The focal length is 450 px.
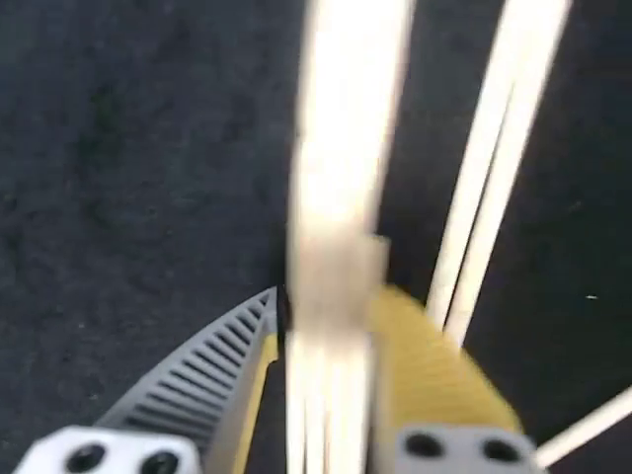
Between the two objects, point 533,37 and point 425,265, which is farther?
point 425,265

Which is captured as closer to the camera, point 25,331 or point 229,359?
point 229,359

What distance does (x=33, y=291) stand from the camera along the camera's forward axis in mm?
124

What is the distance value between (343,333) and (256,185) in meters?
0.050

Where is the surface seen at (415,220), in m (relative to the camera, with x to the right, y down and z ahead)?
(0.029, -0.003, 0.117)

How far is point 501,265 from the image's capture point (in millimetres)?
119

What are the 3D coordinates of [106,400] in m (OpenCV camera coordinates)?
(-0.063, 0.053, 0.142)

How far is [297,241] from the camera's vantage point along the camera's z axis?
0.119 meters

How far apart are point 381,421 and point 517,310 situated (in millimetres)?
61

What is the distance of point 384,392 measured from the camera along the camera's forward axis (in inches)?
3.53

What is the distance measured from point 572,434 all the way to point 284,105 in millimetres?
138

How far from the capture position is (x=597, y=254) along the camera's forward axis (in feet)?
0.370

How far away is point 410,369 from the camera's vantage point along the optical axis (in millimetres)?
97

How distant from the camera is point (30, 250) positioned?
0.119 m

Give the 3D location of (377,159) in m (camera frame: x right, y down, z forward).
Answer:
(0.017, -0.017, 0.108)

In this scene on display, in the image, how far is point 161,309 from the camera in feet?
0.417

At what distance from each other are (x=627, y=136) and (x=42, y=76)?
0.128m

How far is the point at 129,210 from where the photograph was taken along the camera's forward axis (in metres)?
0.114

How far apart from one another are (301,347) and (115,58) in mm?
89

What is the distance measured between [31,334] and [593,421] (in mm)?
174
